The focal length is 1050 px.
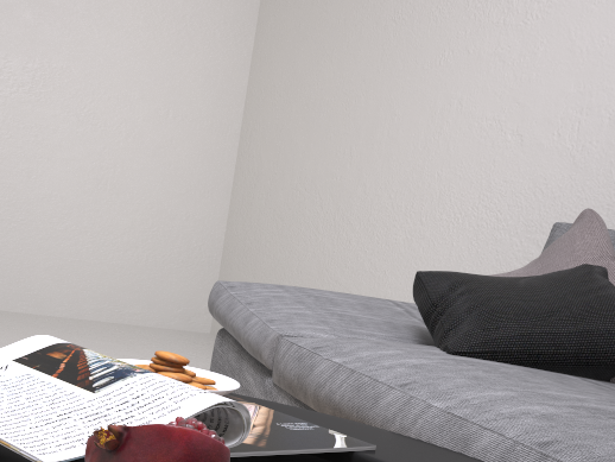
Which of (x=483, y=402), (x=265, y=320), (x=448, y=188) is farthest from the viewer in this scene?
(x=448, y=188)

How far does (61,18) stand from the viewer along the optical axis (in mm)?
5416

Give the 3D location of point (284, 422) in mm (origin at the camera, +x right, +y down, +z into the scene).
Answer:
(-24, 192, 1072)

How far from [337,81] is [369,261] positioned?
96 cm

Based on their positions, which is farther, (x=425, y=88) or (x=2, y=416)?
(x=425, y=88)

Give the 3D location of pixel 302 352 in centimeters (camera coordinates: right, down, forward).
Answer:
(-1, 22, 194)

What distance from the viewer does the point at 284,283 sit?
5.00 metres

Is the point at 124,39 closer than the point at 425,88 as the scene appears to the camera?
No

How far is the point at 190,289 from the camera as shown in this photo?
5795mm

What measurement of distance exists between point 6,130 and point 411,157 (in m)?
2.35

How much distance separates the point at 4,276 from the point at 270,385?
3.65 metres

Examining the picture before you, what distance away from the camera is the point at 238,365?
2.22 meters

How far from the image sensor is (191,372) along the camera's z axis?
118cm

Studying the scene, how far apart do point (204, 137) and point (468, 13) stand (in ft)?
7.53

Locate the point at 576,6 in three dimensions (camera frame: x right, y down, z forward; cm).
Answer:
(82, -68, 324)

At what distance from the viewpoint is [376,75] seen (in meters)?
4.40

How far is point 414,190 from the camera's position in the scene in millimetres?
3989

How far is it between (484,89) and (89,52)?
2.60 m

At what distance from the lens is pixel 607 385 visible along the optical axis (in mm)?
1861

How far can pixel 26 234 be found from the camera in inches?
213

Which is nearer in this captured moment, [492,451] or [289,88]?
[492,451]

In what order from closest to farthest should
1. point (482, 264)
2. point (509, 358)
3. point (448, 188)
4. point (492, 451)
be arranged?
point (492, 451) → point (509, 358) → point (482, 264) → point (448, 188)

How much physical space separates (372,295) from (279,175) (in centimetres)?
124
